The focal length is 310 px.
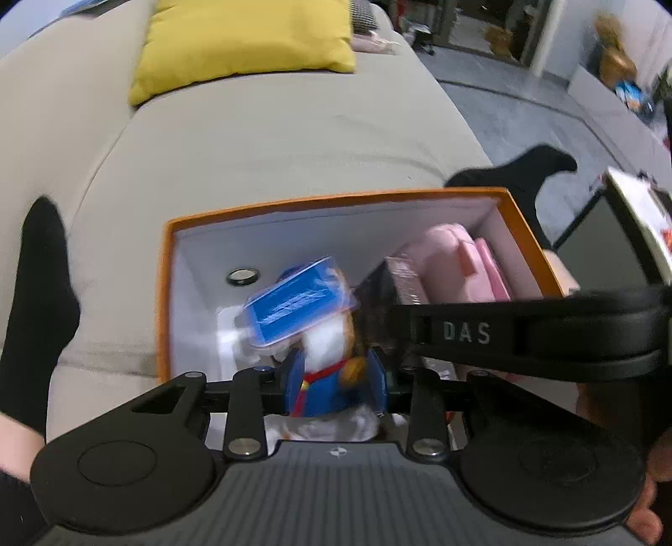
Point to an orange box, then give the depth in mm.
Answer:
(345, 197), 168 mm

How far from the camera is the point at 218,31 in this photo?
43.8cm

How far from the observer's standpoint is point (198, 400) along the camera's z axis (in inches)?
3.16

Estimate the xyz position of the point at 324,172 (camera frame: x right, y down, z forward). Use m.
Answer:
(-0.013, -0.120, 0.344)

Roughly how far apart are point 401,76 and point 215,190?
43.4 centimetres

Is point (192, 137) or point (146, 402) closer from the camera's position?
point (146, 402)

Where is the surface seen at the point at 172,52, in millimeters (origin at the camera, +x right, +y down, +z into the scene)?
(-319, -444, 443)

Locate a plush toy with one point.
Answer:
[332, 369]

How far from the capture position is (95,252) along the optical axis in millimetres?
295

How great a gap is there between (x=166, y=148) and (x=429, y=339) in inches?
17.62

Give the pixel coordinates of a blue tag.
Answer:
[300,308]

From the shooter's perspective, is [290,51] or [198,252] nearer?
[198,252]

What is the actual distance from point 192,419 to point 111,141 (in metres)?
0.537

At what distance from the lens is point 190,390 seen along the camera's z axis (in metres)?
0.083

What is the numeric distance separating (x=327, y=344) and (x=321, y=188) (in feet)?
0.663

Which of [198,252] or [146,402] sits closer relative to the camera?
[146,402]

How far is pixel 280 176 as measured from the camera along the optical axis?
0.341 meters

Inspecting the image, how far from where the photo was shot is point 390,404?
0.097 metres

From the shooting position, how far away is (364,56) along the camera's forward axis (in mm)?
555

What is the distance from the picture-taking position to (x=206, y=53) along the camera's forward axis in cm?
44.5
